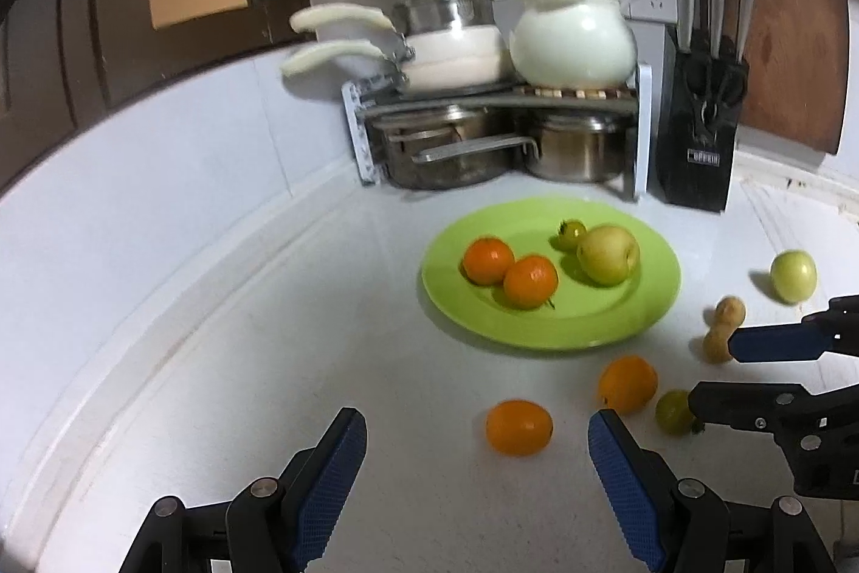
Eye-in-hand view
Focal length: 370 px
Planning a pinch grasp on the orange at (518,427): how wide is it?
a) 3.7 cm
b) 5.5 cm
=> a) 3.7 cm
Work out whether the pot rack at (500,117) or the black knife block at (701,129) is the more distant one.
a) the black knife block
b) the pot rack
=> b) the pot rack
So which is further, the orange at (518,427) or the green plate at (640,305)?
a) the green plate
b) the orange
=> a) the green plate
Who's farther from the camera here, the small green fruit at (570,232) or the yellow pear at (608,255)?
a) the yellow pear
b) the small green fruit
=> b) the small green fruit
